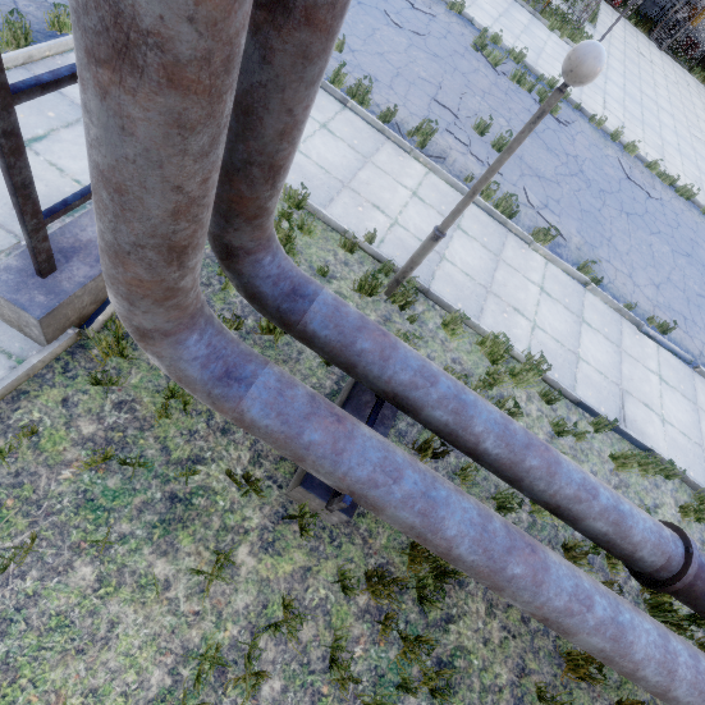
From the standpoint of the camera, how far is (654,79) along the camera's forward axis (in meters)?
21.4

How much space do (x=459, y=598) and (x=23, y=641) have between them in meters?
3.82

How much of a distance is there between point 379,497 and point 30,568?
2.69 meters

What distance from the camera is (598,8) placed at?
2242 cm

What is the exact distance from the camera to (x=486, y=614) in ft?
14.5

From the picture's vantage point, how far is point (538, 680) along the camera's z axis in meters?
4.33

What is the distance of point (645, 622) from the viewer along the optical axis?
3645 millimetres

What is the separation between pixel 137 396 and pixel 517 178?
926 centimetres

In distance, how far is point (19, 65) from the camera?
5087 millimetres

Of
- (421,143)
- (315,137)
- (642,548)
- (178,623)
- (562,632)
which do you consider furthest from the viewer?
(421,143)

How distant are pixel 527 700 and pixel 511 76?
14.6m

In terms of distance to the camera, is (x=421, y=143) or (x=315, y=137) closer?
(x=315, y=137)

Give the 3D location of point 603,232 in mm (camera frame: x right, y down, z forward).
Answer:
(6140, -2951, 10129)

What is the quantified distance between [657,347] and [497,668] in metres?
7.36

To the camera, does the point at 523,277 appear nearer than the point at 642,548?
No

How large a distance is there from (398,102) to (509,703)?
32.9 feet

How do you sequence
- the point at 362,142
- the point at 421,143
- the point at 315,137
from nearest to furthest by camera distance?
1. the point at 315,137
2. the point at 362,142
3. the point at 421,143

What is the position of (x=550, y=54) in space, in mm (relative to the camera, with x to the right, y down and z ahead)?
(7458, -11240, 15501)

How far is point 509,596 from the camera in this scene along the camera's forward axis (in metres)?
3.45

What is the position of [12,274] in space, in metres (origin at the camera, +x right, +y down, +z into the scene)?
(-2.85, -0.65, 3.37)

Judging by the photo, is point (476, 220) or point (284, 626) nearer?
point (284, 626)

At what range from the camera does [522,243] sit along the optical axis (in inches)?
326

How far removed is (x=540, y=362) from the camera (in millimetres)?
6291
